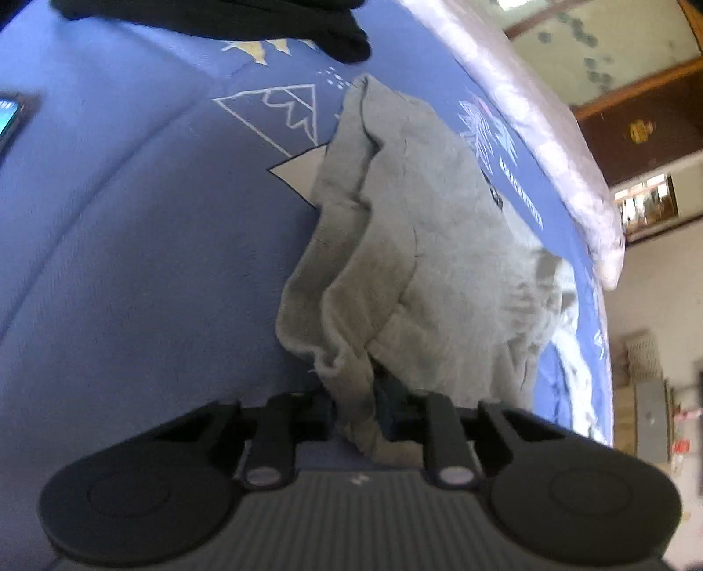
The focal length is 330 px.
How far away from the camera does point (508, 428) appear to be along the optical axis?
0.249 feet

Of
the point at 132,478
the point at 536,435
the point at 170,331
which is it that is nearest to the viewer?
the point at 132,478

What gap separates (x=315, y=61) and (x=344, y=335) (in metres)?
0.23

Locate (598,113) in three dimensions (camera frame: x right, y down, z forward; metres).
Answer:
(1.633, -1.309, 1.516)

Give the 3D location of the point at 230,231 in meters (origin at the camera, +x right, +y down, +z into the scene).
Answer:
(-0.059, -0.033, 0.140)

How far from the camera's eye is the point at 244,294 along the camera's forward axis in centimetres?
13.7

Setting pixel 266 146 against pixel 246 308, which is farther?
pixel 266 146

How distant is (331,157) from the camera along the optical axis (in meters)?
0.19

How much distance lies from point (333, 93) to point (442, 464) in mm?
262

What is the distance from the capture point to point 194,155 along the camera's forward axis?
0.14 metres

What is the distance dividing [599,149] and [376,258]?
263.5cm

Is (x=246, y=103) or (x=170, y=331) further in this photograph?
(x=246, y=103)

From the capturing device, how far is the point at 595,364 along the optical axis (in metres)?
0.59

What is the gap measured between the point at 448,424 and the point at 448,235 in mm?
165

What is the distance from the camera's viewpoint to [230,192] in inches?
5.71

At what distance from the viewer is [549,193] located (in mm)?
679

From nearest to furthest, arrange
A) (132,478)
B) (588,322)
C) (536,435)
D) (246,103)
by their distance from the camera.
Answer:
(132,478) < (536,435) < (246,103) < (588,322)

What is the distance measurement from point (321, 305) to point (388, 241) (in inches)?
2.33

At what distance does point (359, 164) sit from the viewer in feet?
0.66

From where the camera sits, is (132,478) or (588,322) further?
(588,322)

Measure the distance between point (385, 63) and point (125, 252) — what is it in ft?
1.16

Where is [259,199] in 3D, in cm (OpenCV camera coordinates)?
(-5.1, -5.3, 15.6)

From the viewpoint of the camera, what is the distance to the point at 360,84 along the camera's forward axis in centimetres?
24.8
